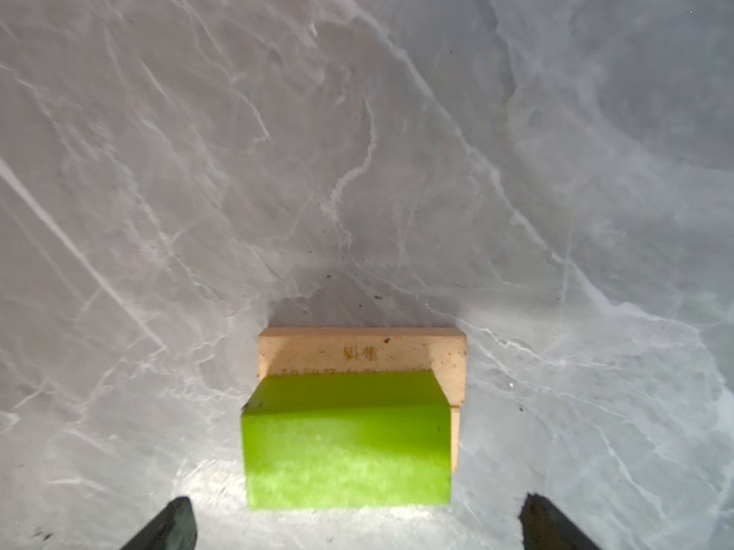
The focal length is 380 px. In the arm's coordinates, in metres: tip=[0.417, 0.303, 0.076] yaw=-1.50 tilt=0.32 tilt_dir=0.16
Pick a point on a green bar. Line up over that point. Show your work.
Green bar: at (347, 441)
Going straight down, the gripper lands at: (356, 483)
Offset right in the picture ≈ -0.002 m
Offset up in the picture ≈ 0.012 m
Picture right, in the arm's axes = (cos(yaw), sin(yaw)) = (cos(-1.50), sin(-1.50)) = (0.071, -0.997)
Picture up, in the arm's axes = (-sin(yaw), cos(yaw)) = (0.997, 0.071)
Move = offset right * picture right + offset up * picture up = -0.002 * (0.071, -0.997) + 0.012 * (0.997, 0.071) = (0.012, 0.003) m
New position = tip + move = (0.417, 0.303) + (0.012, 0.003) = (0.429, 0.306) m
Distance to move = sqrt(0.012^2 + 0.003^2) = 0.012 m
Lined up before moving (within 0.02 m)? 0.012 < 0.02, so yes
